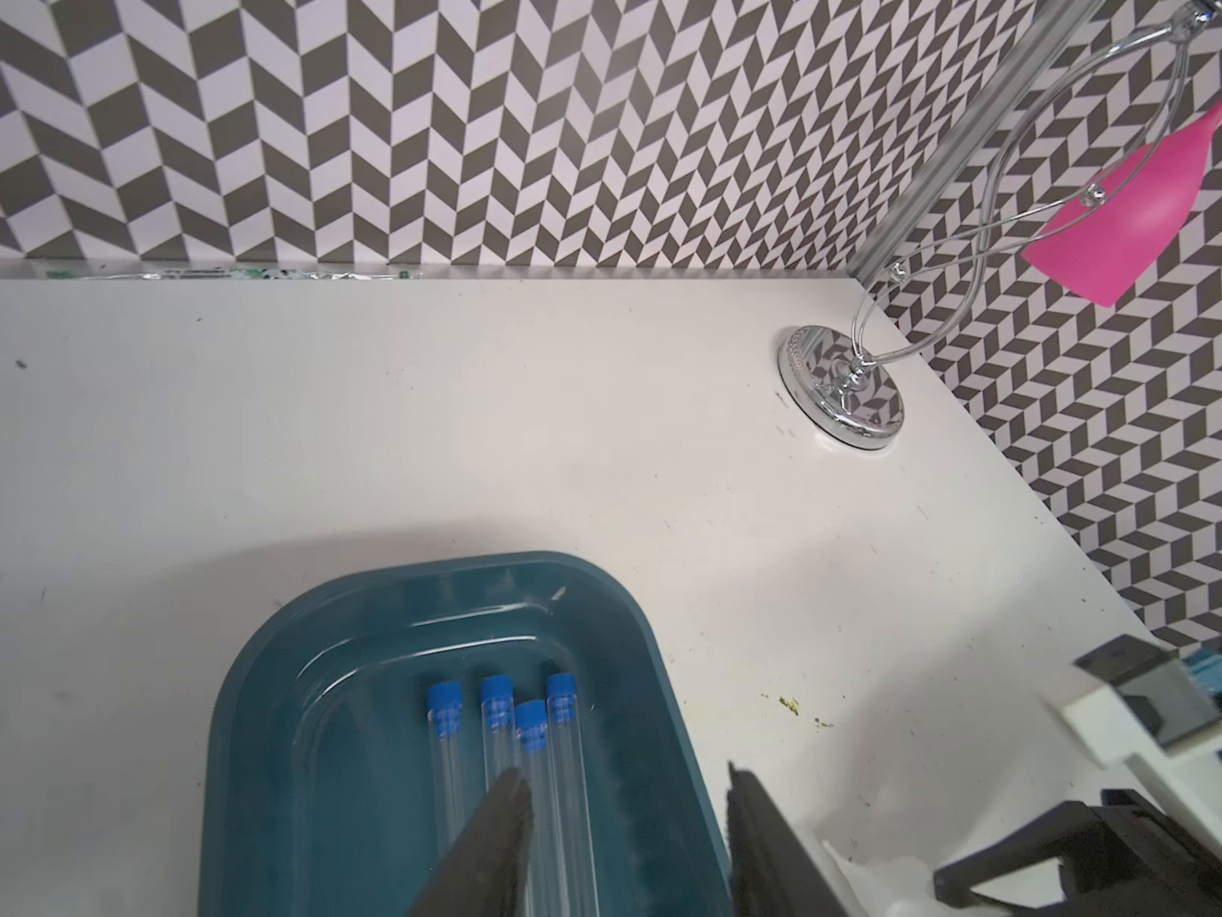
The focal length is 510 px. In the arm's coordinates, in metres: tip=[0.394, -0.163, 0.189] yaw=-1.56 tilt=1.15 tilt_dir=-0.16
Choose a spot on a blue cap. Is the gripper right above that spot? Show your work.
Blue cap: pixel (496, 685)
Going straight down, the gripper lands at: (459, 851)
Gap right in the picture ≈ 0.007 m
Gap up in the picture ≈ 0.065 m
Picture right, in the arm's axes = (cos(yaw), sin(yaw)) = (cos(-1.56), sin(-1.56)) = (0.011, -1.000)
Picture up, in the arm's axes = (-sin(yaw), cos(yaw)) = (1.000, 0.011)
Move = gap right × picture right + gap up × picture up = 0.007 × (0.011, -1.000) + 0.065 × (1.000, 0.011) = (0.065, -0.006) m
Target = tip + move = (0.394, -0.163) + (0.065, -0.006) = (0.459, -0.169) m
Length of the move = √(0.065² + (-0.006)²) = 0.065 m
Lined up (within 0.02 m)? 0.065 ≥ 0.02, so no
